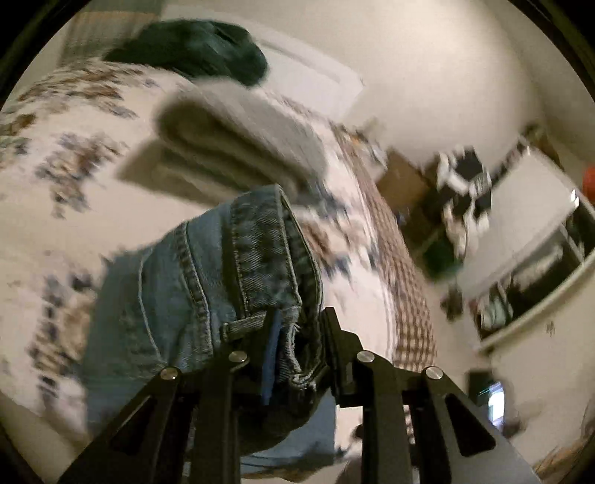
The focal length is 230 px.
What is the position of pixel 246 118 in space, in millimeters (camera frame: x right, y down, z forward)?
(-74, -205, 288)

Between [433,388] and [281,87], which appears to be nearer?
[433,388]

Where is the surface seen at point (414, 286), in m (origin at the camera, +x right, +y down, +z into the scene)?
(0.340, 0.085, 0.588)

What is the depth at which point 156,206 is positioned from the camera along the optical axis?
1.040ft

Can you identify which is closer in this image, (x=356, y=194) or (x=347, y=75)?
(x=356, y=194)

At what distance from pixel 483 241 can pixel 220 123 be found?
2.53m

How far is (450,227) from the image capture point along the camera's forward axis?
142.7cm

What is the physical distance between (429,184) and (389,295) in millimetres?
1689

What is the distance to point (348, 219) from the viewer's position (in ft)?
1.89

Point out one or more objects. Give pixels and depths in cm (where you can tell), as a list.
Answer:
- dark green garment [201,48]
- floral bedspread [56,194]
- folded grey-beige garment [238,130]: 28.7 cm

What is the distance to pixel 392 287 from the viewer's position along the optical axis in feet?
1.71

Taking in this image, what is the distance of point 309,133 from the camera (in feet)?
1.36

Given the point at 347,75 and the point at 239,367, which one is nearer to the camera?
the point at 239,367

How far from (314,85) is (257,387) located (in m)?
1.92

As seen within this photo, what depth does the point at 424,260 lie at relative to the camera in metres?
2.13

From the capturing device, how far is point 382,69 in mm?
1245

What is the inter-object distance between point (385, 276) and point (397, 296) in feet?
0.19

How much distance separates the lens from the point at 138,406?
0.04 meters
